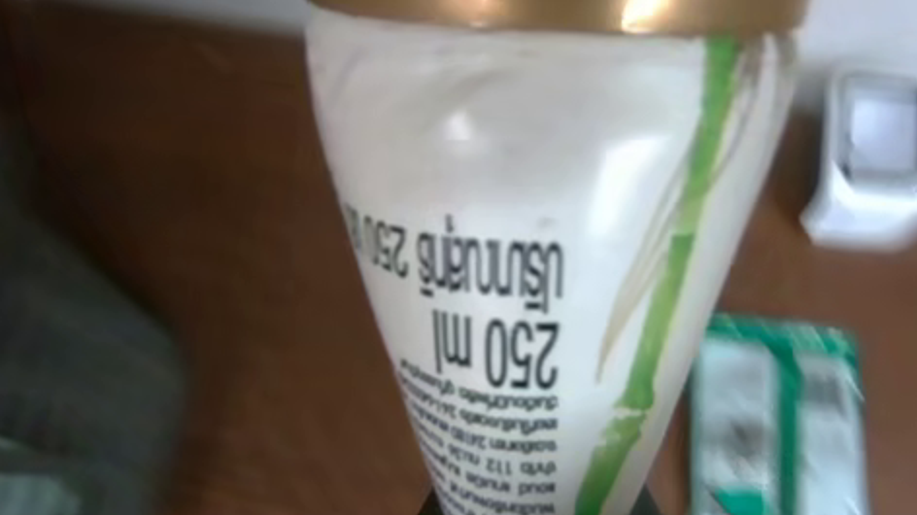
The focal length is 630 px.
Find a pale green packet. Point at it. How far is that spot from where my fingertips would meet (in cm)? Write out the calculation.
Where the fingertips would meet: pixel (539, 465), depth ≈ 9.5 cm
Pale green packet: pixel (780, 477), depth ≈ 46.8 cm
Forward = object depth − fingertip depth = 46.8 − 9.5 = 37.3 cm
Right of the fingertips ≈ 17.5 cm
Down from the fingertips ≈ 14.1 cm
Straight-line distance = √(forward² + right² + down²) = √(37.3² + 17.5² + 14.1²) = 43.5 cm
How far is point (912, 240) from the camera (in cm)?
57.2
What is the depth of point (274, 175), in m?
0.553
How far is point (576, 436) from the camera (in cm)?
6.2
